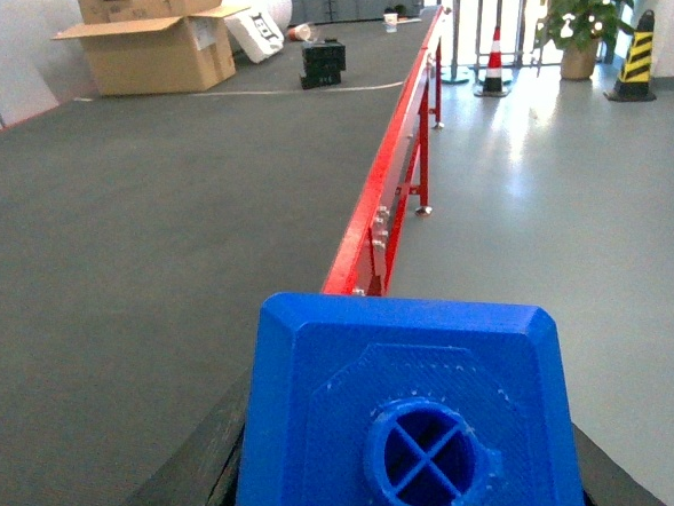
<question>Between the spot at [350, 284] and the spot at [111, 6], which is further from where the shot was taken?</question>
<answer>The spot at [111, 6]</answer>
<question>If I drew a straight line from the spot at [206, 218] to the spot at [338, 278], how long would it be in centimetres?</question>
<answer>Roughly 32.4 centimetres</answer>
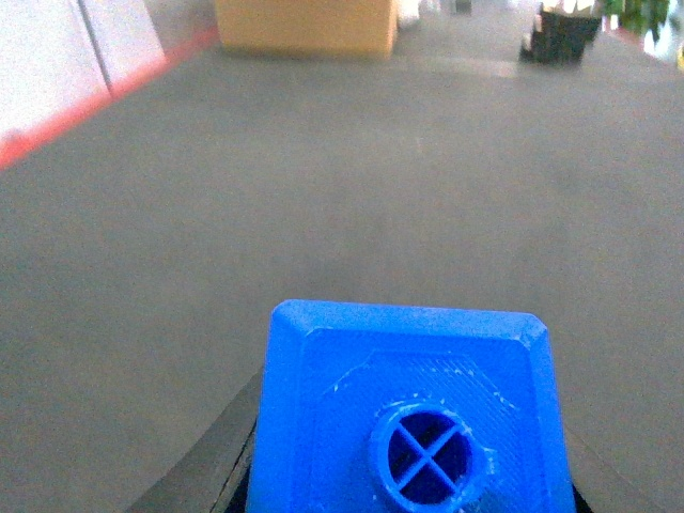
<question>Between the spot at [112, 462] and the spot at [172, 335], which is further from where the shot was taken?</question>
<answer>The spot at [172, 335]</answer>
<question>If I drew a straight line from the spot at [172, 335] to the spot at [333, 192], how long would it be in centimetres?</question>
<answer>Roughly 29.6 centimetres</answer>
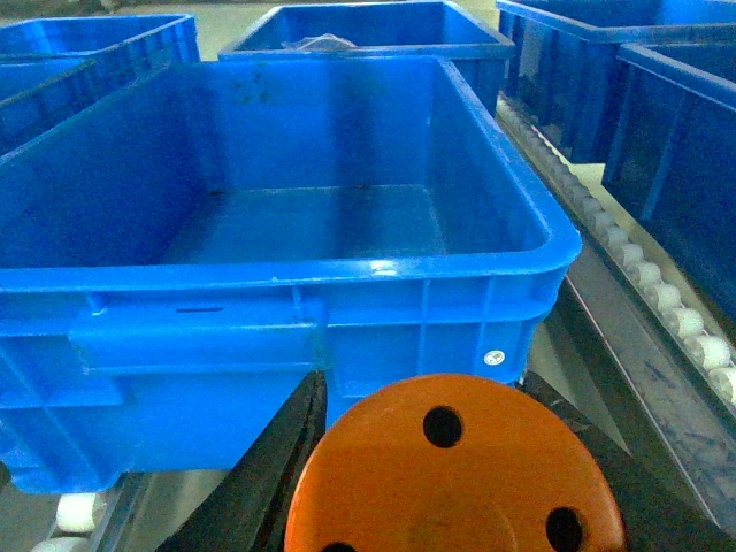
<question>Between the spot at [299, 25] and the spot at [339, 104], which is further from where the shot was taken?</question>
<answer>The spot at [299, 25]</answer>
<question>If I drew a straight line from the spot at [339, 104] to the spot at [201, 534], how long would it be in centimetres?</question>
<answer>Roughly 55.0 centimetres</answer>
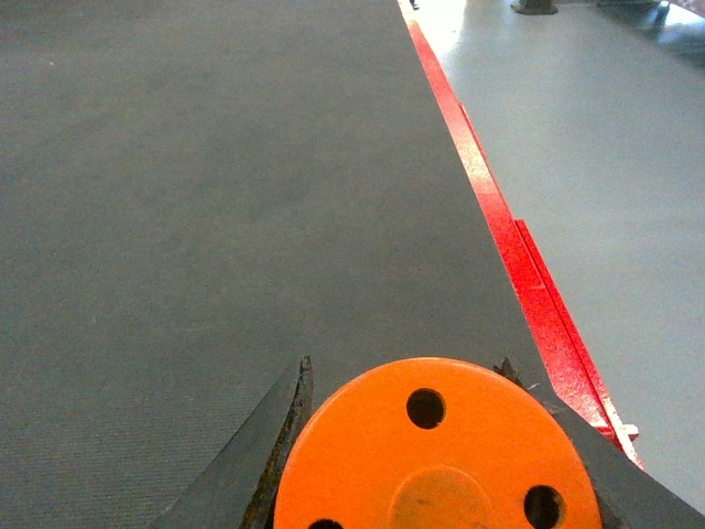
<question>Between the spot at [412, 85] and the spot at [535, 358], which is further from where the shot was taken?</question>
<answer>The spot at [412, 85]</answer>
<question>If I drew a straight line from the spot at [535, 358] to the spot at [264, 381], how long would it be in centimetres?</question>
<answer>Roughly 19.7 centimetres</answer>
